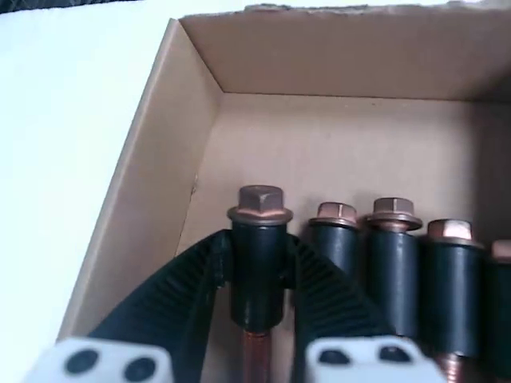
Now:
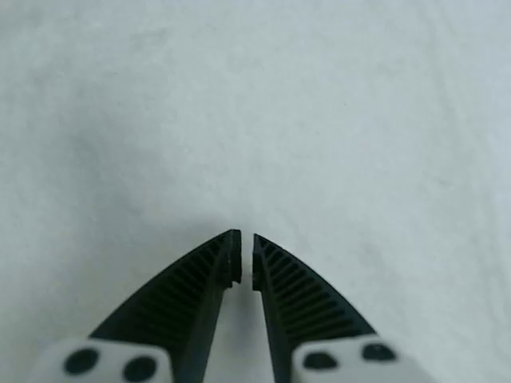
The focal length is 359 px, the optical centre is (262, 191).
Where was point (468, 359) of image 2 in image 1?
out of view
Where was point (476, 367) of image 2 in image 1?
out of view
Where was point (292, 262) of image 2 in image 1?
on the gripper
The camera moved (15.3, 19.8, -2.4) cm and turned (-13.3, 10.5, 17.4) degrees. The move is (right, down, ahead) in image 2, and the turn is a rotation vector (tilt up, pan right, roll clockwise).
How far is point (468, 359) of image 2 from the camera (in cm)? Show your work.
Same point in image 1: out of view, so can't triangulate
Depth by eye ≈ 16.1 cm
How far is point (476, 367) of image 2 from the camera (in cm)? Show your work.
Same point in image 1: out of view, so can't triangulate
Depth by eye ≈ 16.1 cm
